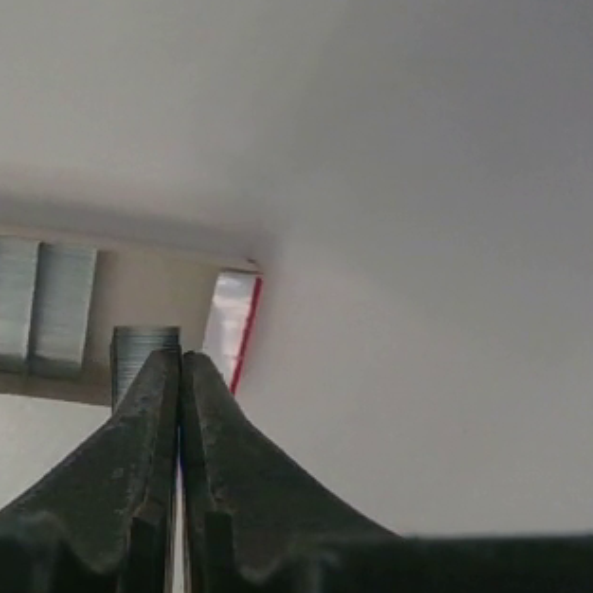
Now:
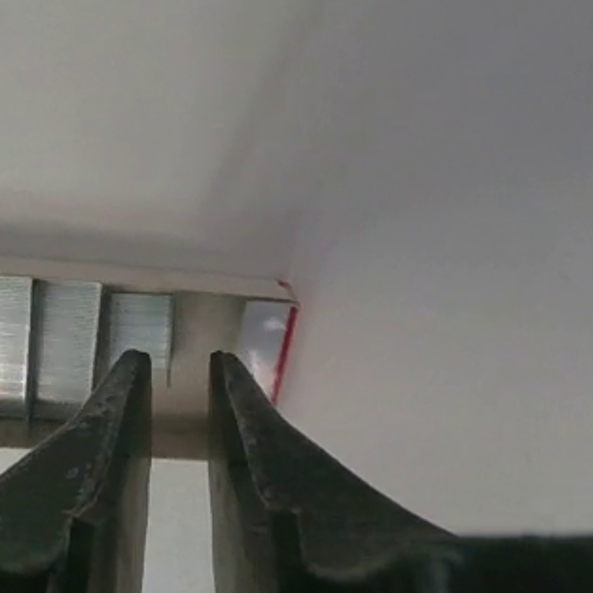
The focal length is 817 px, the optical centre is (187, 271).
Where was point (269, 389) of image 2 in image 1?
[233, 357]
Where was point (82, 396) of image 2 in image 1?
[73, 358]
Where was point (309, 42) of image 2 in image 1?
[278, 49]
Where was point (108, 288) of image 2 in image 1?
[103, 254]
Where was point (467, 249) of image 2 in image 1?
[412, 233]
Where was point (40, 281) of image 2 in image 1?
[46, 245]
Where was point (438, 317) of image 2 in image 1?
[389, 293]
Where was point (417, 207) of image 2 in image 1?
[370, 194]
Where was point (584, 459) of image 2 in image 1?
[521, 433]
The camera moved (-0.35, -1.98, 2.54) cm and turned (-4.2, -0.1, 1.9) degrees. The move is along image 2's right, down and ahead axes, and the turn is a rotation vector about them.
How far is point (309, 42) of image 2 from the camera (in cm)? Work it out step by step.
Match in image 1: (278, 49)
Lens distortion: small
Corrected for the turn = (278, 49) rotated by (4.2, 0.1, -1.9) degrees = (273, -20)
Parallax in y = -20 - 42 = -62 px
Pixels from centre = -20 - 271 = -291 px
Depth = (focal length * move down - pixels from centre * move ahead) / parallax = (817 * (-1.98) - (-291) * 2.54) / (-62) = (-1617.66 - (-739.14)) / (-62) = -878.52 / (-62) = 14.2 cm
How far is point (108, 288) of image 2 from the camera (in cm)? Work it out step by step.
Match in image 1: (103, 254)
Lens distortion: small
Corrected for the turn = (103, 254) rotated by (4.2, 0.1, -1.9) degrees = (103, 197)
Parallax in y = 197 - 288 = -91 px
Pixels from centre = 197 - 271 = -74 px
Depth = (focal length * move down - pixels from centre * move ahead) / parallax = (817 * (-1.98) - (-74) * 2.54) / (-91) = (-1617.66 - (-187.96)) / (-91) = -1429.7 / (-91) = 15.7 cm
